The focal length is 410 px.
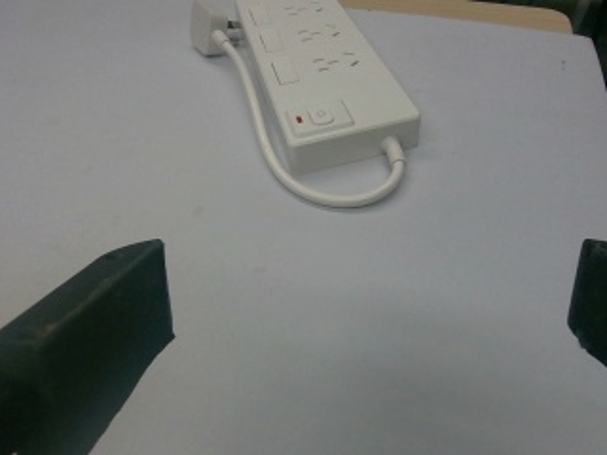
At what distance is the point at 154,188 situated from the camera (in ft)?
0.865

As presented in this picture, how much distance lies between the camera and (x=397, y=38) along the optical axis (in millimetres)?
357

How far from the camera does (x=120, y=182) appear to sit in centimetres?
26.9

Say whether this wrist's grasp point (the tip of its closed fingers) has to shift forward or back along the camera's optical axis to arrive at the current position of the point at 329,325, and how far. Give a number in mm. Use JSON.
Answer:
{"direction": "forward", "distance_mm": 87}

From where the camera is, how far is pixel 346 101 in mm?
264

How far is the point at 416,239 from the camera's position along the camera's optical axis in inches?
8.85

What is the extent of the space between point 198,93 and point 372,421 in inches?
10.46

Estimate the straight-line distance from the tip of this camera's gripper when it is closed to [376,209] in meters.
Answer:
0.132

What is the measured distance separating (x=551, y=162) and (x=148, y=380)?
0.262 meters

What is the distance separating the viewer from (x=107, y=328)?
0.072 metres

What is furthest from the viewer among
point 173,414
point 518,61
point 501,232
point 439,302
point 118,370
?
point 518,61

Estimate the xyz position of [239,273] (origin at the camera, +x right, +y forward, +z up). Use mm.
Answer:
(-33, 220, -24)

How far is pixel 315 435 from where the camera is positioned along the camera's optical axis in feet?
0.554

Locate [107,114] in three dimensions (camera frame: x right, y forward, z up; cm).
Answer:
(-14.6, 31.7, 8.4)

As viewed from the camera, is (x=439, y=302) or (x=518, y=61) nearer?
(x=439, y=302)

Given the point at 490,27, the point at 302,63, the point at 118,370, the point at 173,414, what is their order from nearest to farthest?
1. the point at 118,370
2. the point at 173,414
3. the point at 302,63
4. the point at 490,27

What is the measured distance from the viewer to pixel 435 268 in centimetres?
21.3

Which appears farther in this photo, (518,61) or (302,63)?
(518,61)

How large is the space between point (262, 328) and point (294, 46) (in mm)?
218

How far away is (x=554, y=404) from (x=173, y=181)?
0.237m

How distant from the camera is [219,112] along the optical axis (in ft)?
1.013

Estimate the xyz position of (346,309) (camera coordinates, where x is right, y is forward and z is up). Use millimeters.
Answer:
(21, 202, -41)

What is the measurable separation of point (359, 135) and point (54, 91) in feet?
0.839

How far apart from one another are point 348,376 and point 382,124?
14.9 centimetres

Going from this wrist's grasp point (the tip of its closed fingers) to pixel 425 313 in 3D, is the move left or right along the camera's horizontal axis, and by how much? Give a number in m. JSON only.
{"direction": "right", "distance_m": 0.044}

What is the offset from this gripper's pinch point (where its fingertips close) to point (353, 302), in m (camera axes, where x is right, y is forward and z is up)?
(0.009, 0.093, -0.031)

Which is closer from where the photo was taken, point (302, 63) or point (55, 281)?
point (55, 281)
